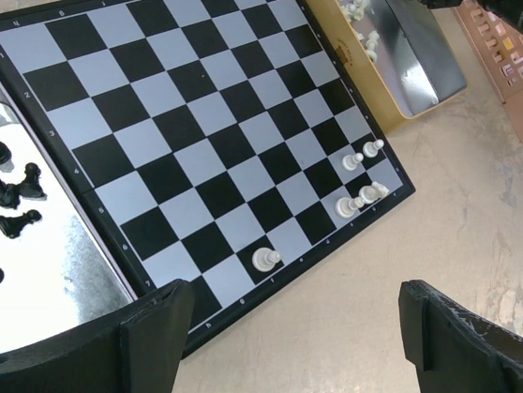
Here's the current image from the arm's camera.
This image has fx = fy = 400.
### Left of the end effector or right of it, where's the metal tray at <63, 287>?
left

### How far should I advance the hand so its fingertips are level with the metal tray at <63, 287>?
about 75 mm

